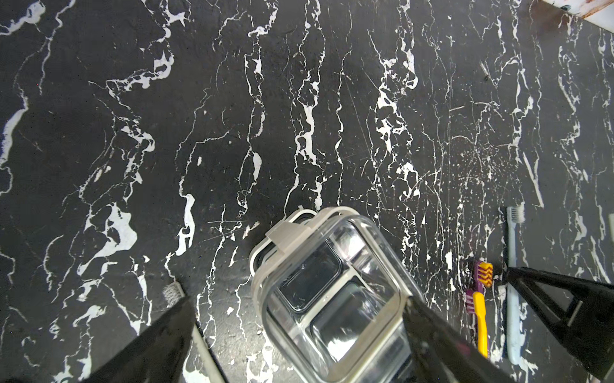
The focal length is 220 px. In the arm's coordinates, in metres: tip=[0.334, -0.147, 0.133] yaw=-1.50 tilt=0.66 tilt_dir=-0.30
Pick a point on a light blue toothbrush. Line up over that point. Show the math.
Light blue toothbrush: at (515, 210)
Where the gripper would land: (267, 259)
Error right in the image ≈ 0.338 m
Error up in the image ≈ 0.045 m
Image right, in the arm's axes = (cos(yaw), sin(yaw)) = (cos(-1.50), sin(-1.50)) = (0.071, -0.997)
Image up, in the arm's axes = (-sin(yaw), cos(yaw)) = (0.997, 0.071)
Move = error right * image right + error up * image up = 0.338 * (0.071, -0.997) + 0.045 * (0.997, 0.071) = (0.069, -0.334) m
Goal = tip + move = (0.334, -0.147) + (0.069, -0.334) = (0.403, -0.481) m
Length of the move = sqrt(0.069^2 + (-0.334)^2) = 0.341 m
Lined up before moving (within 0.02 m)? 0.341 >= 0.02, so no
